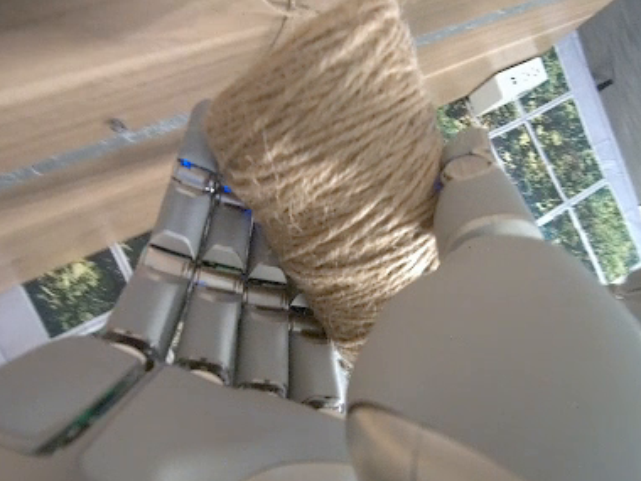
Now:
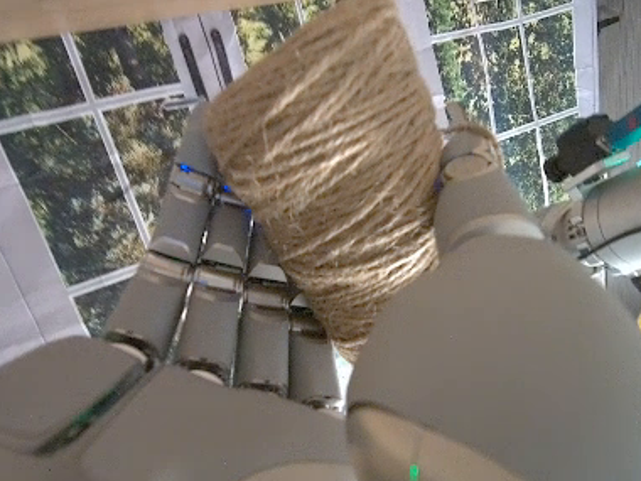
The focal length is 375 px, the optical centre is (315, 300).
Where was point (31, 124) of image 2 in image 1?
[86, 331]
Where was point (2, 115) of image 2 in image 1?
[60, 330]
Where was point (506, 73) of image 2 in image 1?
[524, 166]
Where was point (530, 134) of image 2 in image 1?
[564, 215]
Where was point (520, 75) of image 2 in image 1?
[538, 164]
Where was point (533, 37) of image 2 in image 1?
[541, 129]
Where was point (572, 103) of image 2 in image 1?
[599, 177]
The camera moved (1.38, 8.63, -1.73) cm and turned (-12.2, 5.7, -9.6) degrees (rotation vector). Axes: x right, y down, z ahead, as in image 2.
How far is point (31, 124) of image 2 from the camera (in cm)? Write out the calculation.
Match in image 1: (86, 331)
Lens distortion: small, but non-square pixels can throw off triangulation
Depth ≈ 47.1 cm
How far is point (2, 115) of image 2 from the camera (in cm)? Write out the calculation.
Match in image 1: (60, 330)
Lens distortion: small, but non-square pixels can throw off triangulation
Depth ≈ 45.8 cm
